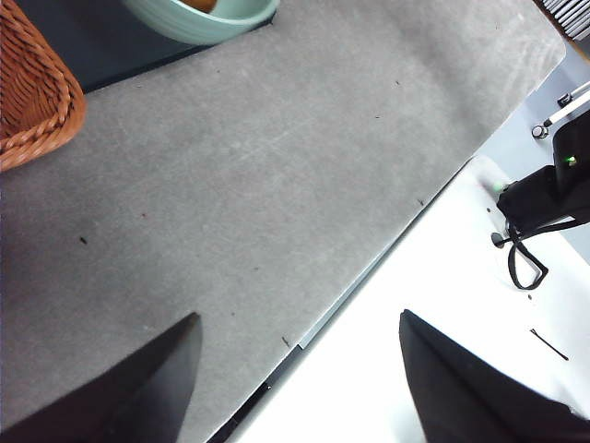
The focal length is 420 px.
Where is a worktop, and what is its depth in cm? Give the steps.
Location: (258, 185)
Opposite edges: (136, 77), (344, 289)
Span in the image = √((344 − 136)² + (289 − 77)²) = 297 px
Actual span ≈ 24.7 cm
Depth = focal length × actual span / span in the image = 420 × 24.7 / 297 = 34.9 cm
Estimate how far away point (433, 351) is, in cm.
9.4
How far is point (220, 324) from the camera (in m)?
0.299
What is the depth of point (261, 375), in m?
0.297
